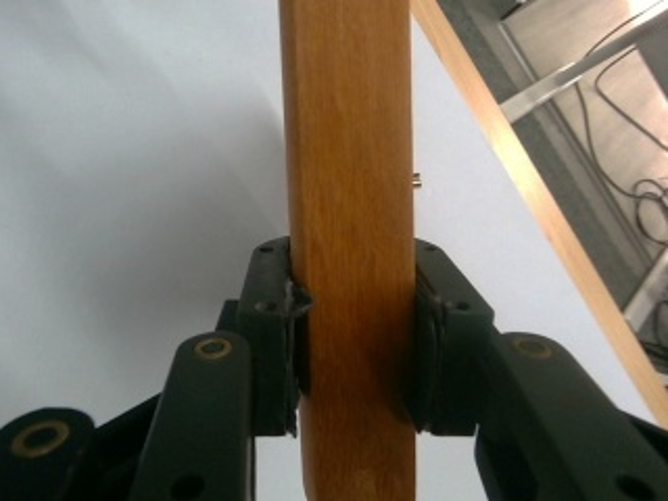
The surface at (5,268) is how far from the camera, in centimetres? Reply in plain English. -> Seen from the camera, the surface at (5,268) lies at a depth of 18.7 cm.
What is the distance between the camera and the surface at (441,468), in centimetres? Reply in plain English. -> The distance between the lens and the surface at (441,468) is 26.9 cm.
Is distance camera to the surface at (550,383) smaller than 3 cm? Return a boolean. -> false
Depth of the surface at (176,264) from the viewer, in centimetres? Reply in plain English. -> Along the camera's viewing axis, the surface at (176,264) is 22.2 cm out.
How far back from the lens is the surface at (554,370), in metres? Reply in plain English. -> The z-distance from the camera to the surface at (554,370) is 0.069 m.
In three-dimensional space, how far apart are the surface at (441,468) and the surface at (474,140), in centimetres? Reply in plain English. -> The estimated distance from the surface at (474,140) to the surface at (441,468) is 22.8 cm.
